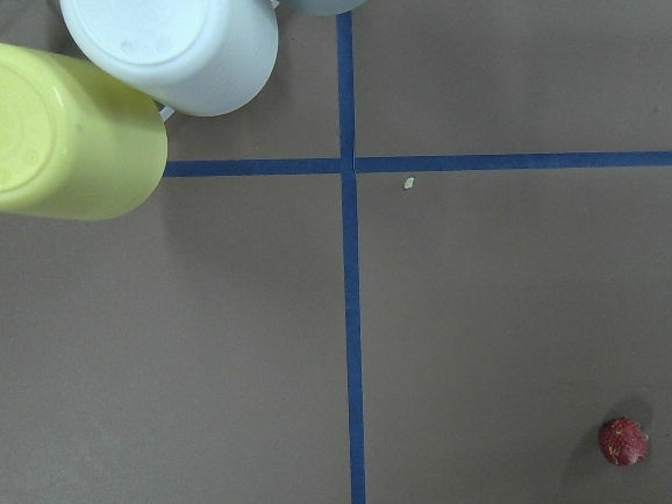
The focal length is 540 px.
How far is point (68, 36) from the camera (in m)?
0.324
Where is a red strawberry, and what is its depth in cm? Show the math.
Pixel: (623, 441)
Opposite edges: (623, 418), (623, 465)
Span in the image = 465 - 418 = 47 px
Real span ≈ 3.0 cm
Depth = focal length * real span / span in the image = 540 * 3.0 / 47 = 34.5 cm
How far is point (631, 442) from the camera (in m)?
0.353
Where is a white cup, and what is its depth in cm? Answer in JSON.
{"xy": [190, 37], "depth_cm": 18.5}
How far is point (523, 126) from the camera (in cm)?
35.1
